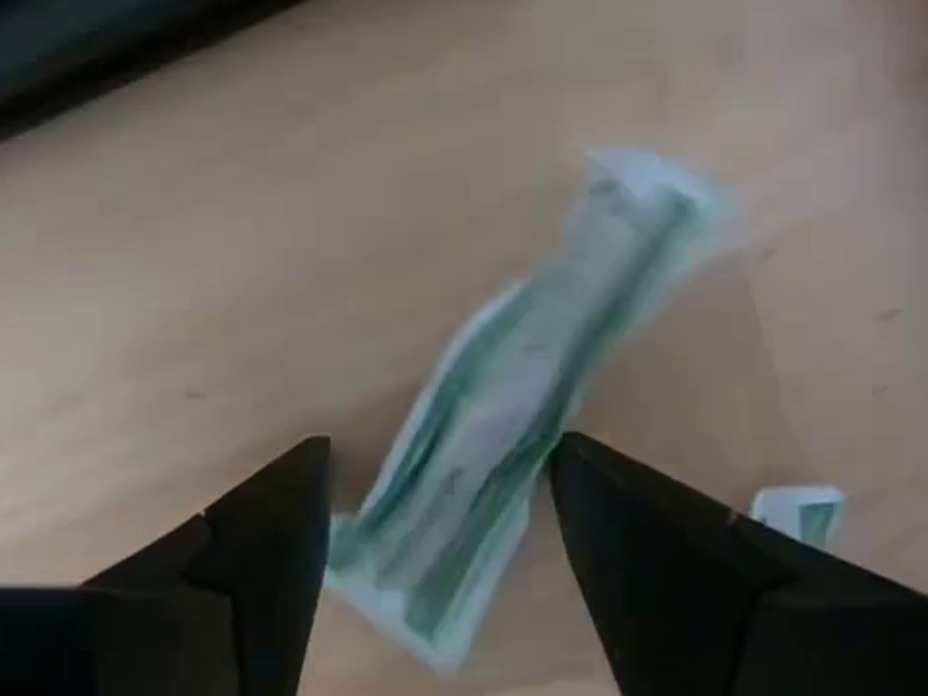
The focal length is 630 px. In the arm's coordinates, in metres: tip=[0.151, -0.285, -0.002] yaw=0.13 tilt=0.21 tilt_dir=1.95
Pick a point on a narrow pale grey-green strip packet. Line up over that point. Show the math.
Narrow pale grey-green strip packet: pixel (534, 418)
Spot straight below the gripper: (439, 451)
Error right in the picture ~ 0.017 m
Error up in the picture ~ 0.006 m
Picture right, in the arm's axes = (cos(yaw), sin(yaw)) = (cos(0.13), sin(0.13)) = (0.992, 0.130)
Picture up, in the arm's axes = (-sin(yaw), cos(yaw)) = (-0.130, 0.992)
Move = error right * picture right + error up * picture up = 0.017 * (0.992, 0.130) + 0.006 * (-0.130, 0.992) = (0.016, 0.008) m
Goal = tip + move = (0.151, -0.285) + (0.016, 0.008) = (0.167, -0.277) m
Distance to move = sqrt(0.016**2 + 0.008**2) = 0.018 m
Lined up to begin with (within 0.02 m)? 0.018 < 0.02, so yes
